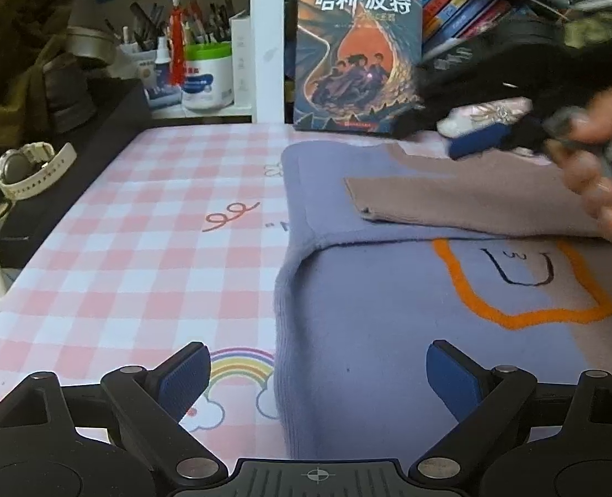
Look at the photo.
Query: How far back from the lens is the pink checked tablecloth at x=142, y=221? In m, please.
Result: Its depth is about 0.356 m.
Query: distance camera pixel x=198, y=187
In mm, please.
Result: Close to 407 mm.
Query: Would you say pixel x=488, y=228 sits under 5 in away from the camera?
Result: No.
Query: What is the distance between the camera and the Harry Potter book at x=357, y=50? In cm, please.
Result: I'd estimate 49.0 cm.
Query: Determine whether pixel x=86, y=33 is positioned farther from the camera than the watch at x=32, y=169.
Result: Yes.
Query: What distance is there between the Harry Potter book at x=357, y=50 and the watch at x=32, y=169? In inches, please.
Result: Roughly 16.6 in in a straight line.
